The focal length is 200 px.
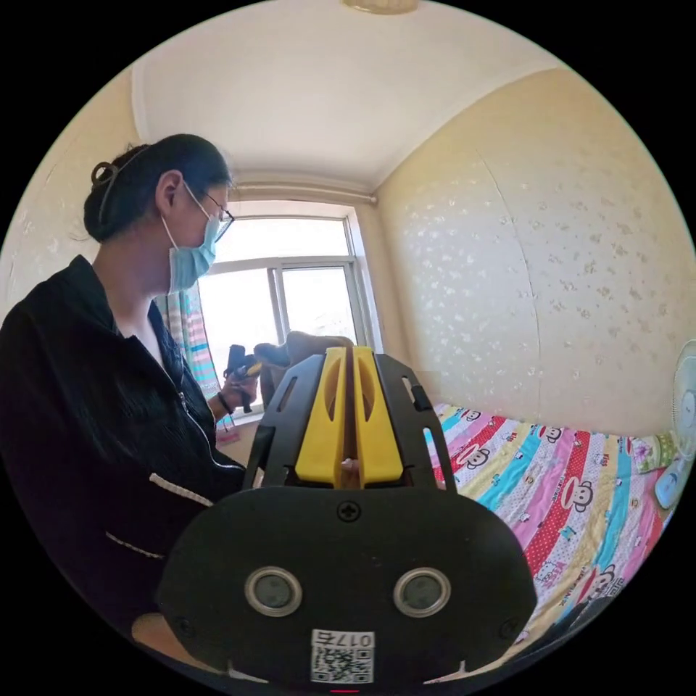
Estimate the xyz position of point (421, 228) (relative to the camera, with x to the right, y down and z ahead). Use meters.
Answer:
(0.662, -1.108, 1.523)

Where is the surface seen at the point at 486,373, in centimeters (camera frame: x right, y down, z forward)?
(104.0, 15.2, 129.8)

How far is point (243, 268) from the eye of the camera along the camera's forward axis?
1574 millimetres

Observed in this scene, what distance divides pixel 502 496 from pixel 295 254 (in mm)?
2344

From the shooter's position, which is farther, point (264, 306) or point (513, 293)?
point (264, 306)

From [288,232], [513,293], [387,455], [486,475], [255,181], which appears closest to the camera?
[387,455]

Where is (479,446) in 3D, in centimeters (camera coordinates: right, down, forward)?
(80.2, 56.4, 99.0)

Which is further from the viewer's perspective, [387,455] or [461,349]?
[461,349]

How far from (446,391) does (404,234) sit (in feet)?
5.053

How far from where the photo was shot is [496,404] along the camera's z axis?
4.069 ft

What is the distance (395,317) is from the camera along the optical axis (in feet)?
6.592

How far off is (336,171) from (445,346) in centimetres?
200.3

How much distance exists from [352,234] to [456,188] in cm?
116.9

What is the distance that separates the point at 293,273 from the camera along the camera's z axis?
180.6cm

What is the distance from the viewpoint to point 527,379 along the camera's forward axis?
100.3cm

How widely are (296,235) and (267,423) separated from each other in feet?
7.208

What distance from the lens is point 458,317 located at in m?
1.443

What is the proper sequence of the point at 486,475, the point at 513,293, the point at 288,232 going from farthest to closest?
the point at 288,232 > the point at 513,293 > the point at 486,475

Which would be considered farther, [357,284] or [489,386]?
[357,284]

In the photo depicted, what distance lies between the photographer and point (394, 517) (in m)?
0.042

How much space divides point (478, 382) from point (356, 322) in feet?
4.210

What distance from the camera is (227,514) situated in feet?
0.129

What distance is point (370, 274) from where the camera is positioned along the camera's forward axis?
1.909 m
